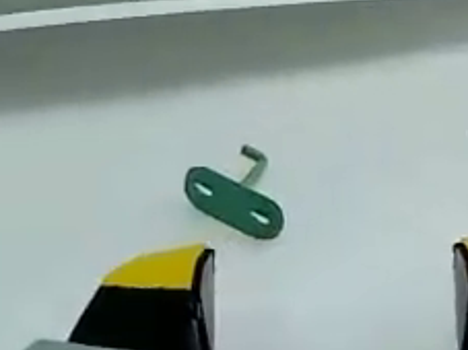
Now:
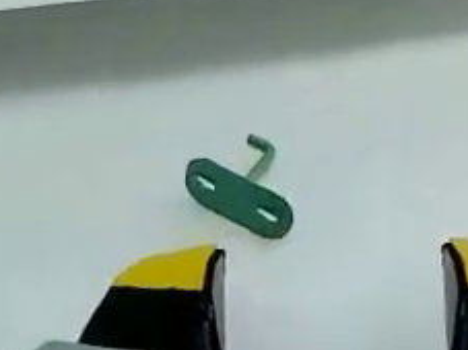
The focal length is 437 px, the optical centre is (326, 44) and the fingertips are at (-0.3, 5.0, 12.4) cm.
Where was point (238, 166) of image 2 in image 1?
[234, 174]
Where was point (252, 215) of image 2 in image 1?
[246, 218]
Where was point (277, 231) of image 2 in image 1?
[268, 232]
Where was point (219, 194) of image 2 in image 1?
[216, 200]
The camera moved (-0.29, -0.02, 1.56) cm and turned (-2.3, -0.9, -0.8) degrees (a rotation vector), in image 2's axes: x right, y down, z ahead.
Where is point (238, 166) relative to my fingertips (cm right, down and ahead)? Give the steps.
In image 1: (234, 174)
Lens distortion: too large to triangulate
Estimated depth ≈ 17.8 cm
Right of the camera ≈ -3.7 cm
Down from the camera ≈ 5.2 cm
Offset = (right, down, depth) − fingertips = (-3.7, 5.2, 17.8) − (-0.3, 5.0, 12.4) = (-3.4, 0.2, 5.4) cm
Between the fingers? no
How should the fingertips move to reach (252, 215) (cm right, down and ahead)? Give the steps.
In image 1: (246, 218)
Lens distortion: too large to triangulate
Estimated depth ≈ 15.1 cm
Right of the camera ≈ -2.7 cm
Down from the camera ≈ 6.3 cm
Offset = (right, down, depth) − fingertips = (-2.7, 6.3, 15.1) − (-0.3, 5.0, 12.4) = (-2.4, 1.3, 2.7) cm
Between the fingers? no
